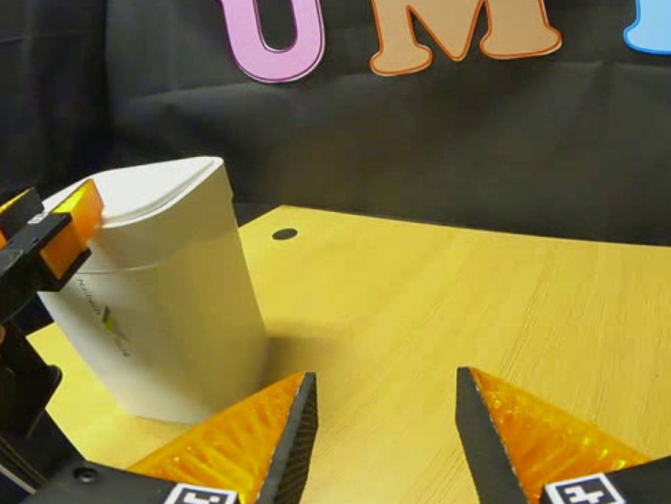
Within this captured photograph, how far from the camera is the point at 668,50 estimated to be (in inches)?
19.39

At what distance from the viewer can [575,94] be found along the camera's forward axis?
0.610 meters

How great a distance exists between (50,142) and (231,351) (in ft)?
2.940

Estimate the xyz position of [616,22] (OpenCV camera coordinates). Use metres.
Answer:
(0.430, -0.396, 0.517)

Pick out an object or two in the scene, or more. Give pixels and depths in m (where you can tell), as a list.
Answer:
- bin (165, 296): 0.326 m
- desk (543, 353)

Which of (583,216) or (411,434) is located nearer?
(411,434)

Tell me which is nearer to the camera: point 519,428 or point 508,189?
point 519,428

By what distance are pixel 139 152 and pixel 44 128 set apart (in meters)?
0.286

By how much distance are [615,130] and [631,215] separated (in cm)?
17.0

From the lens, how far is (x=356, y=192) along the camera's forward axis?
898 mm

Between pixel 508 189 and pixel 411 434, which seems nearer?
pixel 411 434

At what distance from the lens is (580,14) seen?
1.773 ft

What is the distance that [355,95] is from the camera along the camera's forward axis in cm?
80.1

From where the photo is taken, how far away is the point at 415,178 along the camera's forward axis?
0.822m

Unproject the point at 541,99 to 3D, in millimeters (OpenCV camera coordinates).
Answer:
(332, -278, 643)

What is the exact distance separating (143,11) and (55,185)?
54.0cm

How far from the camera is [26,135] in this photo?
0.911 metres

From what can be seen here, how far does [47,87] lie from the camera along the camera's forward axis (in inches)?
34.94
